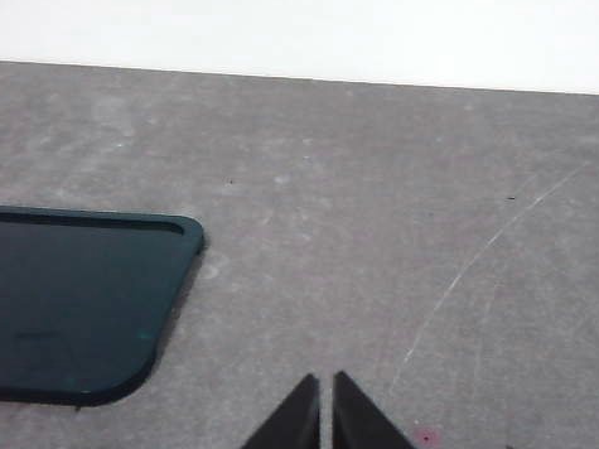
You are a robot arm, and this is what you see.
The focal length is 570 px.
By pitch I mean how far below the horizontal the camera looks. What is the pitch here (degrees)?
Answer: 31°
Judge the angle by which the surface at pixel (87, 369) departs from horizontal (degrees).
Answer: 3°
